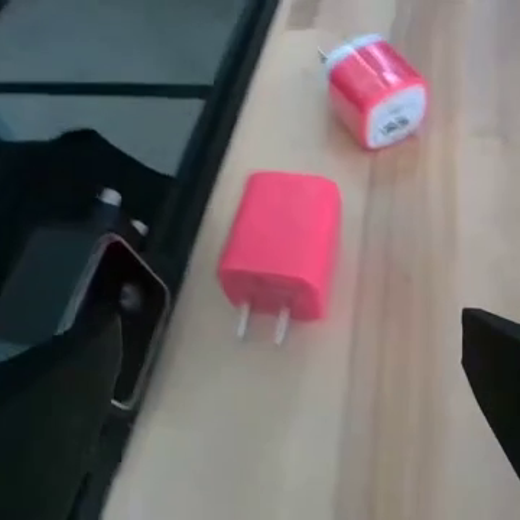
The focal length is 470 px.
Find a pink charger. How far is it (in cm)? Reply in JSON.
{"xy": [377, 84], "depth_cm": 17.5}
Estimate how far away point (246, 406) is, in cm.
15.3
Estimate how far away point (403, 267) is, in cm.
16.5
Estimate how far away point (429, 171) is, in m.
0.183
